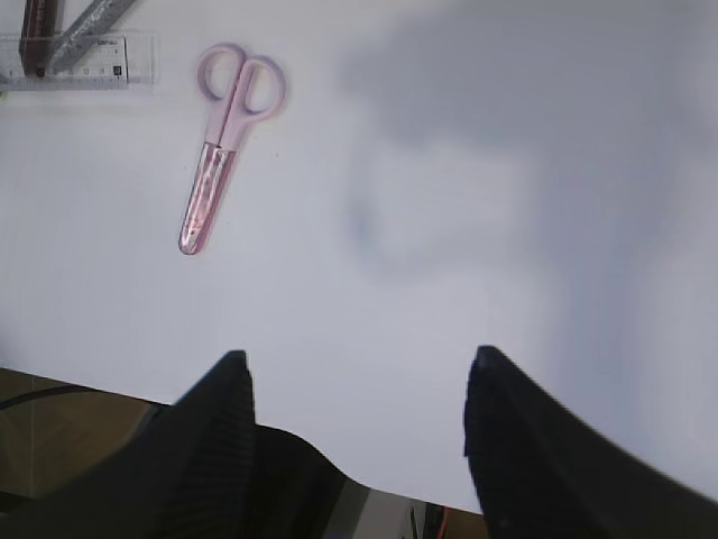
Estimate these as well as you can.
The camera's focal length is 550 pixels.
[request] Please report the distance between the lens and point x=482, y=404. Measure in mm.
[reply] Somewhere near 106 millimeters.
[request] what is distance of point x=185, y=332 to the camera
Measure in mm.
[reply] Point x=185, y=332 sits about 344 millimeters away.
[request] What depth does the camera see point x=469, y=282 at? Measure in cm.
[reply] About 30.3 centimeters from the camera.
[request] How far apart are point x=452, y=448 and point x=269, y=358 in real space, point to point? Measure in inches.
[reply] Best guess: 4.7 inches.
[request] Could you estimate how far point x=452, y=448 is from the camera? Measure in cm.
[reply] Looks like 31.8 centimeters.
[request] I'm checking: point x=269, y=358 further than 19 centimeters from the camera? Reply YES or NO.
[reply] YES.
